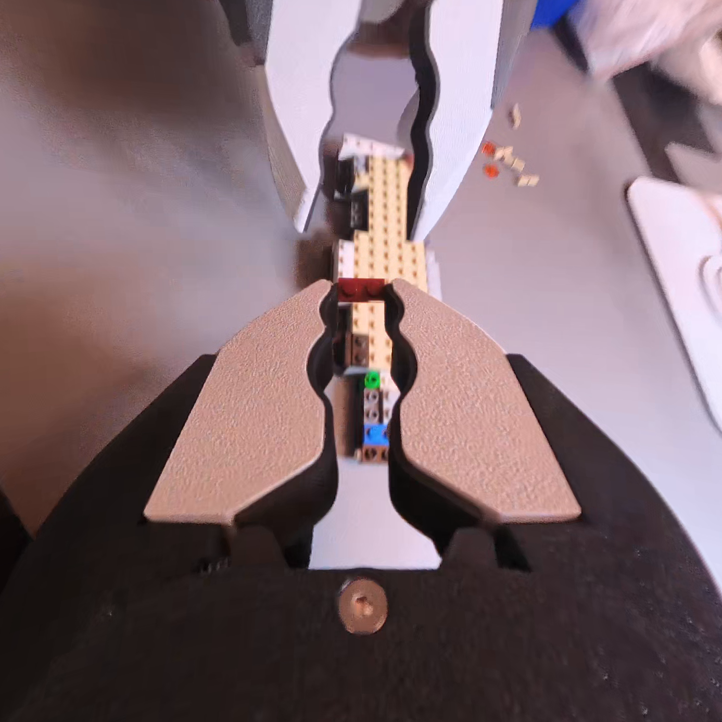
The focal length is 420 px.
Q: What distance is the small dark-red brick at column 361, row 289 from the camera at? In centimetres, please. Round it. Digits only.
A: 14
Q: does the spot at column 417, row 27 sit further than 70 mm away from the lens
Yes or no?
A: yes
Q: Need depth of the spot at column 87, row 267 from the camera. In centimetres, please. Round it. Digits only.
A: 18
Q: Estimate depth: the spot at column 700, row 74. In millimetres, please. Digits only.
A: 386
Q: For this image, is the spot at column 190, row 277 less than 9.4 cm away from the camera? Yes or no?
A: no
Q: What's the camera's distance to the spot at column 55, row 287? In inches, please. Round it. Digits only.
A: 7
